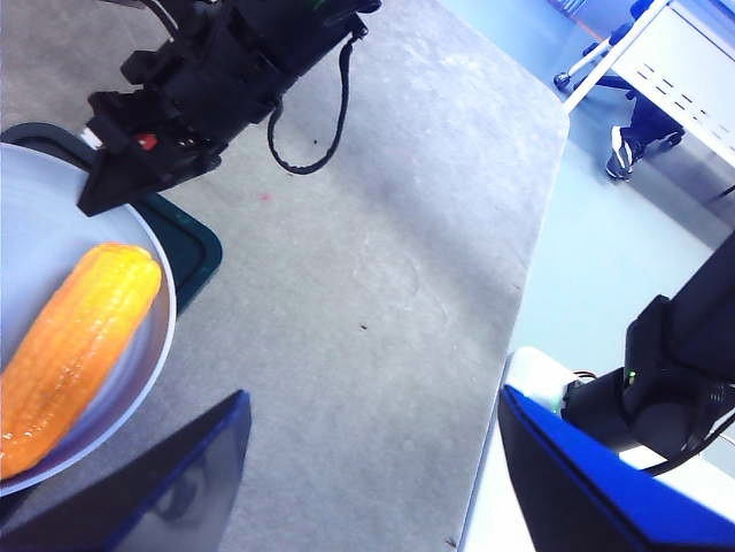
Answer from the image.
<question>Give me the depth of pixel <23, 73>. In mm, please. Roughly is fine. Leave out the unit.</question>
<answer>391</answer>
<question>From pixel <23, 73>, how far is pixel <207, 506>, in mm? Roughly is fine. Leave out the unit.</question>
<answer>422</answer>
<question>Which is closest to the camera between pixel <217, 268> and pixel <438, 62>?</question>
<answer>pixel <217, 268></answer>
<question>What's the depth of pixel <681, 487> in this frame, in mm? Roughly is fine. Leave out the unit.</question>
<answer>484</answer>
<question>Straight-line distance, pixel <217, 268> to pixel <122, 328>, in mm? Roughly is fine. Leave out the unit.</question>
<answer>94</answer>
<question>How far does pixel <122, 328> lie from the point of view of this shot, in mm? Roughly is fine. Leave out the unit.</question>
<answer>295</answer>
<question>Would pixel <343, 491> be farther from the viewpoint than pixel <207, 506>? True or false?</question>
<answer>true</answer>
